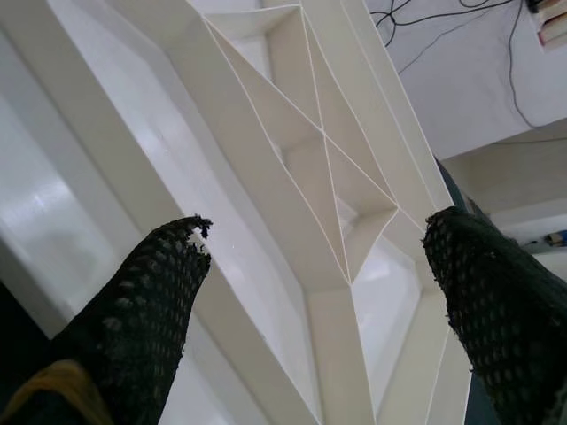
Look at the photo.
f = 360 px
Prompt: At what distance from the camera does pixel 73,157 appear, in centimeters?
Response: 12.4

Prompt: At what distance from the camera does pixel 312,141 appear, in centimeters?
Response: 20.0

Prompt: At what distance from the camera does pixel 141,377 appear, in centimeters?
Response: 6.2

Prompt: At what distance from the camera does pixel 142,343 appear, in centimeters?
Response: 6.4

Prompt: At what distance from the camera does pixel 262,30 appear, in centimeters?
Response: 23.3

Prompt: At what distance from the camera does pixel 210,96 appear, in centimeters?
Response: 16.7

